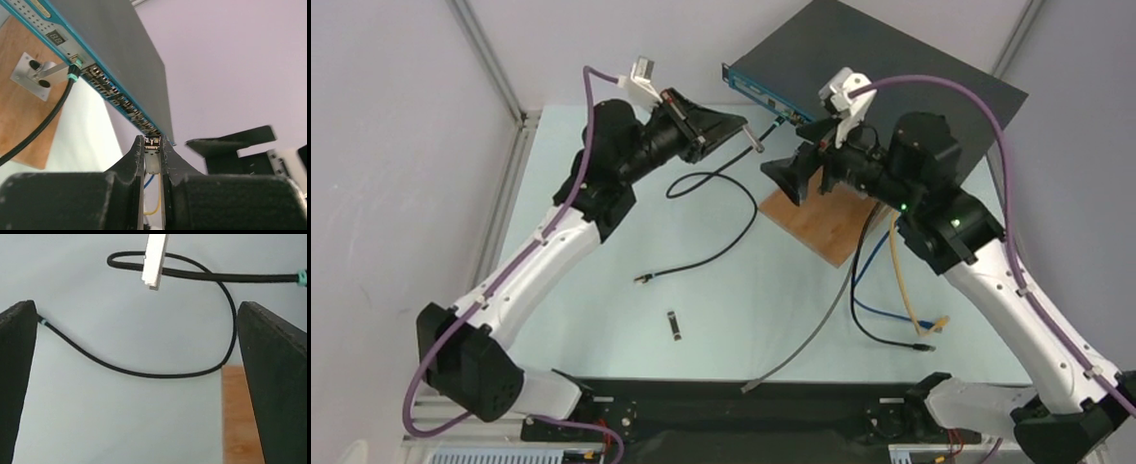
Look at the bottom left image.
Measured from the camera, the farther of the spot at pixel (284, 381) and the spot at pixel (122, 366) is the spot at pixel (122, 366).
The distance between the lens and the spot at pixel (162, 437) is 53.6 cm.
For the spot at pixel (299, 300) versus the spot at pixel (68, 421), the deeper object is the spot at pixel (299, 300).
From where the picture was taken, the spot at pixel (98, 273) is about 67.9 cm away.
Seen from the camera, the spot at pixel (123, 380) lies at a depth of 57.7 cm.
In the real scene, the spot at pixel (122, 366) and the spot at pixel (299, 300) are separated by 33.7 cm, point to point.
